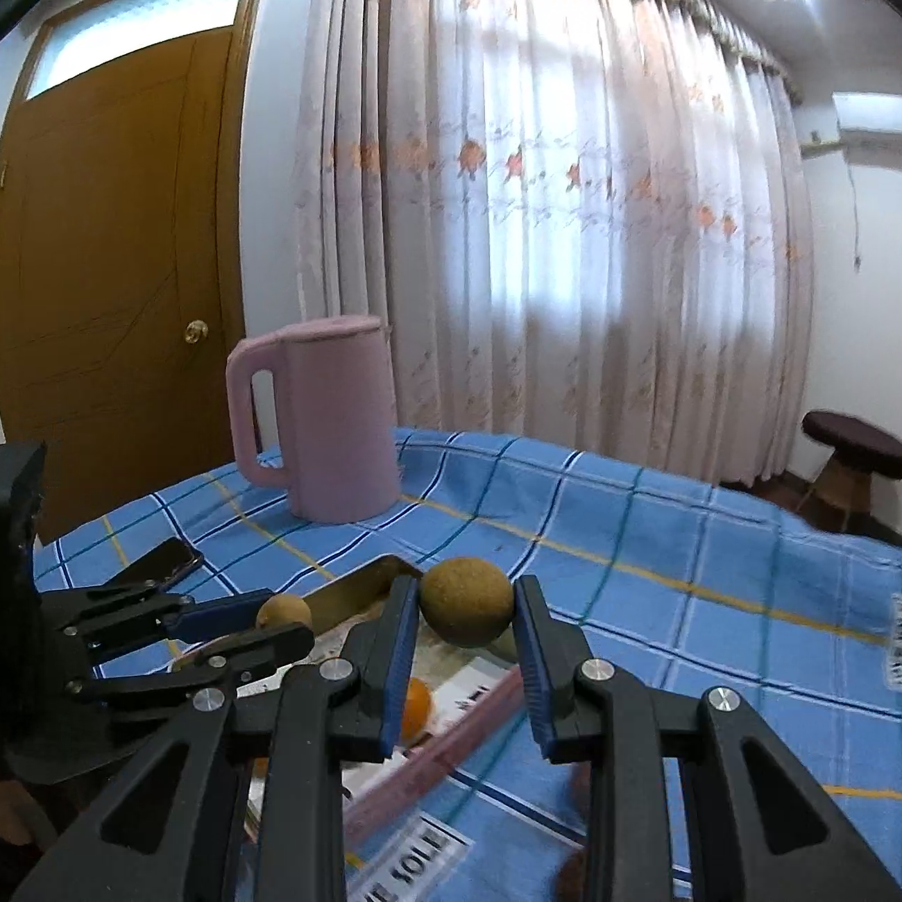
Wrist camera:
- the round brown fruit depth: 4 inches
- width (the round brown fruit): 1 inch
